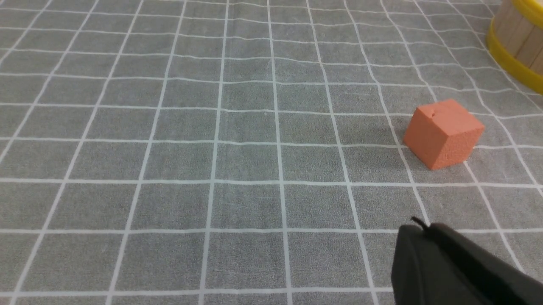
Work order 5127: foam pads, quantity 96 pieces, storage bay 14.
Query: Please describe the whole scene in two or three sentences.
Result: A dark grey surface marked with a grid of pale lines fills most of the view, with an orange block resting on the right side. Part of a round object with a yellow rim and a tan inner area shows in the top right corner. A black piece that looks like part of the gripper reaches in from the bottom right.
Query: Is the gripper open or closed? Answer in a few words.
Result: Can't tell from this view
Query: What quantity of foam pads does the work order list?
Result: The work order lists 96 pieces.
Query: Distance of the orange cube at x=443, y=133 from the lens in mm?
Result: 266 millimetres
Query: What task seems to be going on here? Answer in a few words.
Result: Possibly picking up a block
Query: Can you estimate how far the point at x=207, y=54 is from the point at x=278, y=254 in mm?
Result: 227 millimetres
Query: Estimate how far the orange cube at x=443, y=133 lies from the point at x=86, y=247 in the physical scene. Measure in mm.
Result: 238 millimetres
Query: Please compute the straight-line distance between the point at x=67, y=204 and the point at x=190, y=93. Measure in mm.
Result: 135 millimetres
